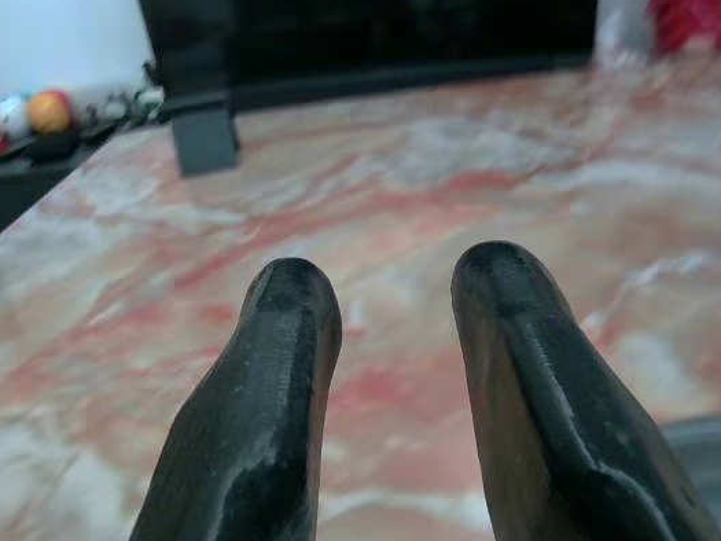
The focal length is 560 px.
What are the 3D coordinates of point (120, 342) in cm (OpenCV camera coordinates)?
(-15.1, 4.5, 35.0)

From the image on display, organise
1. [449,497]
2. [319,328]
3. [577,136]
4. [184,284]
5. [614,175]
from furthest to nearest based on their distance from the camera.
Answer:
[577,136]
[614,175]
[184,284]
[449,497]
[319,328]

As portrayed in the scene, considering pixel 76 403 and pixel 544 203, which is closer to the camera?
pixel 76 403

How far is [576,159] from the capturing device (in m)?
0.514

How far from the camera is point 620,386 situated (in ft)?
0.220

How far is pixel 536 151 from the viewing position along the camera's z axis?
1.779ft

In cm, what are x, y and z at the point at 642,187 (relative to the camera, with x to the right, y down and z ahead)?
(22.8, -6.7, 45.1)

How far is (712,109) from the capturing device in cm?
59.3

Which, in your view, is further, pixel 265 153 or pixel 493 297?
pixel 265 153

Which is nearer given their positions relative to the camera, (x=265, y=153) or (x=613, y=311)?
(x=613, y=311)

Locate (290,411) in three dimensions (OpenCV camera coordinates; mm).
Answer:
(-8, 16, 63)

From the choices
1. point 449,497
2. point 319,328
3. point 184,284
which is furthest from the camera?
point 184,284

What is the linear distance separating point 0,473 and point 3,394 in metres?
0.066

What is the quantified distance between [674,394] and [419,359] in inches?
4.80

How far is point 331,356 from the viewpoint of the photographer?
0.088m

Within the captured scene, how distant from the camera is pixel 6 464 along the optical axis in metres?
0.274

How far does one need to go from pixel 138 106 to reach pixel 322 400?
5.392ft

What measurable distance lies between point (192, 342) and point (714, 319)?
29.6 centimetres

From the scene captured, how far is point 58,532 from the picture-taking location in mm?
237

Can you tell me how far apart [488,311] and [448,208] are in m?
0.379

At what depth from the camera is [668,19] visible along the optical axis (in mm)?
1267

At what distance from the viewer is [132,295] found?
399 mm

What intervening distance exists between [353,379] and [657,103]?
0.542 m
